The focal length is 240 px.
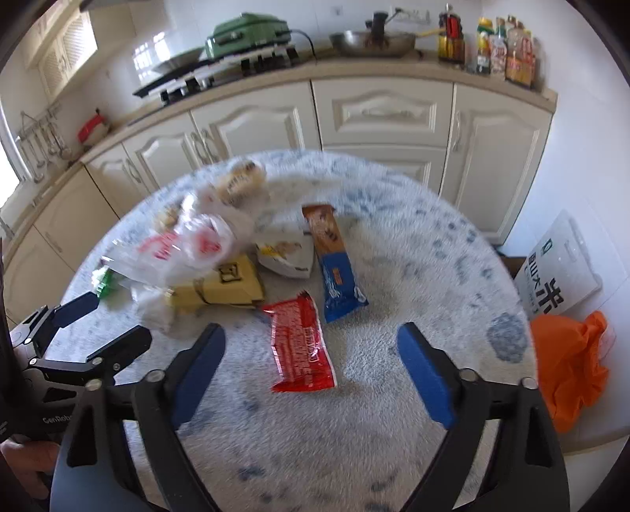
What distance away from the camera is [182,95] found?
0.646 m

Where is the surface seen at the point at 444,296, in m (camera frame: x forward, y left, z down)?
(0.155, -0.097, 0.027)

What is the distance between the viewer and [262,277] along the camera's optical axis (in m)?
0.192

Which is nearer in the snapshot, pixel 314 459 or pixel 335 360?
pixel 314 459

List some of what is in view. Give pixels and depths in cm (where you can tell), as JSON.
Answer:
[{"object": "blue-and-brown bar wrapper", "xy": [332, 260], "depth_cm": 17.5}, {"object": "orange bag", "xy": [570, 370]}, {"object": "white printed sack", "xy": [559, 267]}, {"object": "red wrapper", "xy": [301, 344], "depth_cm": 14.6}]

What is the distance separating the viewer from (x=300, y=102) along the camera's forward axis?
573 mm

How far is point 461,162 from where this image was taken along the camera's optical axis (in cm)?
62.5

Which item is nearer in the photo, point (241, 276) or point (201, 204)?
point (201, 204)

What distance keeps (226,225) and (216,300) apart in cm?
5.7

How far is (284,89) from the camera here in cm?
54.4

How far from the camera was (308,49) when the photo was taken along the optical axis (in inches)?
26.52

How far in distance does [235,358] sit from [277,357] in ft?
0.110

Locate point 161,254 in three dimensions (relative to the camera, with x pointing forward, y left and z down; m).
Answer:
(0.134, 0.093, -0.003)

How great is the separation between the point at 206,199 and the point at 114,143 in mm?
1010

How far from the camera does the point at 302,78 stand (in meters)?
0.515

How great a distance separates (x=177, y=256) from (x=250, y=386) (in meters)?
0.094

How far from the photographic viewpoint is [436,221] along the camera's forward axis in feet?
0.656
